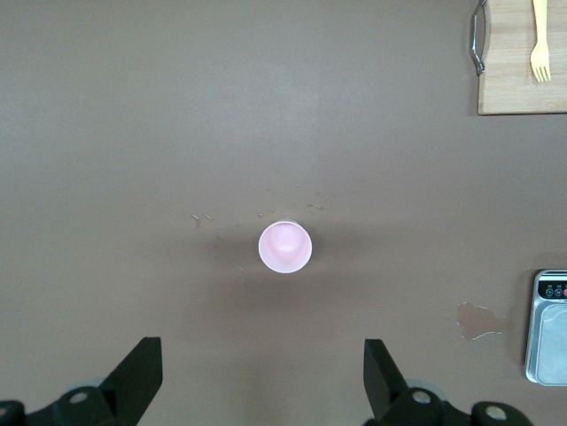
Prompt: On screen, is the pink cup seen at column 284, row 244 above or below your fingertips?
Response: Above.

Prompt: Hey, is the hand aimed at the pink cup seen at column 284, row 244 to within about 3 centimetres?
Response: Yes.

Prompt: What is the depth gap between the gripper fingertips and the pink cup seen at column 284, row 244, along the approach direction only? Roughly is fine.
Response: 40 centimetres.

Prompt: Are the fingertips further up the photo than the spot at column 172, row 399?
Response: Yes.

